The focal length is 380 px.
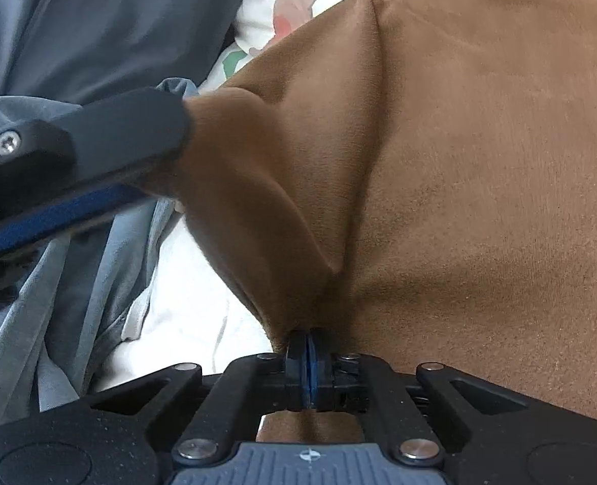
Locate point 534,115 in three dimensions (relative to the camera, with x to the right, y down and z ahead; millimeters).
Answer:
(87, -47, 113)

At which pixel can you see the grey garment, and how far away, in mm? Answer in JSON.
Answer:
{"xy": [62, 261], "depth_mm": 236}

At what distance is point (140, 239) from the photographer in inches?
9.39

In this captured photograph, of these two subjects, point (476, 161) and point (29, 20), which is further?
point (29, 20)

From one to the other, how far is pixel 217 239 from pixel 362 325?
2.79 inches

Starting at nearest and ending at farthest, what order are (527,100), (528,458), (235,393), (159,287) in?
(528,458), (235,393), (527,100), (159,287)

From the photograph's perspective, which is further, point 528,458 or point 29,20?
point 29,20

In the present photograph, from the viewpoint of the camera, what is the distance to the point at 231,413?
61 mm

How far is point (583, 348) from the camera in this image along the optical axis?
7.6 centimetres

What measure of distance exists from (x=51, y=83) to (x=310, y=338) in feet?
1.175

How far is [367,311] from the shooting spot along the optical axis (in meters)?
0.132

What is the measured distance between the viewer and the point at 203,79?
0.376m

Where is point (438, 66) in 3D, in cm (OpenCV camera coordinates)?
(6.2, -7.9, 14.7)

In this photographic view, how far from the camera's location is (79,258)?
0.258 m

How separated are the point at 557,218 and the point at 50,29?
43.2 centimetres

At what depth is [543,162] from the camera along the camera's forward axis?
0.105m

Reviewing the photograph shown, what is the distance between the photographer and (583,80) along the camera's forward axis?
107 millimetres

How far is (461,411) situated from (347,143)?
119 mm
